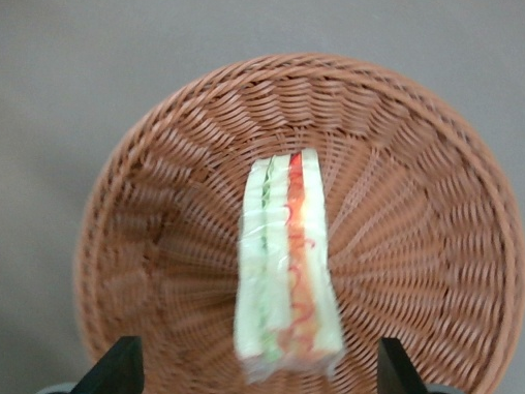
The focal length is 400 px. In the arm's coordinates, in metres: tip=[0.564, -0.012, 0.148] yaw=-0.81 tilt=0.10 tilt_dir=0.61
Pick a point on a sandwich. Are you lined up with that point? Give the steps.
Sandwich: pixel (285, 267)
Spot straight below the gripper: (266, 324)
Error right in the picture ≈ 0.009 m
Error up in the picture ≈ 0.022 m
Picture right, in the arm's axes = (cos(yaw), sin(yaw)) = (cos(-0.81), sin(-0.81)) = (0.689, -0.724)
Picture up, in the arm's axes = (-sin(yaw), cos(yaw)) = (0.724, 0.689)
Move = error right × picture right + error up × picture up = 0.009 × (0.689, -0.724) + 0.022 × (0.724, 0.689) = (0.022, 0.009) m
Goal = tip + move = (0.564, -0.012) + (0.022, 0.009) = (0.586, -0.003) m
Distance to move = √(0.022² + 0.009²) = 0.024 m
Lined up (within 0.02 m)? 0.024 ≥ 0.02, so no
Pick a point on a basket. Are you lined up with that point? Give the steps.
Basket: pixel (425, 221)
Spot straight below the gripper: (266, 324)
Error right in the picture ≈ 0.113 m
Error up in the picture ≈ 0.036 m
Picture right, in the arm's axes = (cos(yaw), sin(yaw)) = (cos(-0.81), sin(-0.81)) = (0.689, -0.724)
Picture up, in the arm's axes = (-sin(yaw), cos(yaw)) = (0.724, 0.689)
Move = error right × picture right + error up × picture up = 0.113 × (0.689, -0.724) + 0.036 × (0.724, 0.689) = (0.104, -0.057) m
Goal = tip + move = (0.564, -0.012) + (0.104, -0.057) = (0.668, -0.069) m
Distance to move = √(0.104² + (-0.057)²) = 0.119 m
Lined up (within 0.02 m)? 0.119 ≥ 0.02, so no
